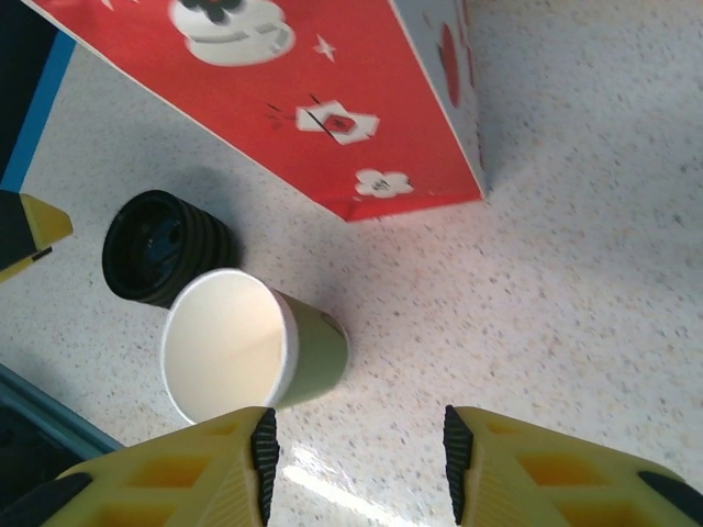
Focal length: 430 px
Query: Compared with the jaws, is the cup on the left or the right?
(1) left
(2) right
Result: 1
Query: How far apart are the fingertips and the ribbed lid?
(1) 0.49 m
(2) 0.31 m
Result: 2
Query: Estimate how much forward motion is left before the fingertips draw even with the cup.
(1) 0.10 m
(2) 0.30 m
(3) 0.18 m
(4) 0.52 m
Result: 3
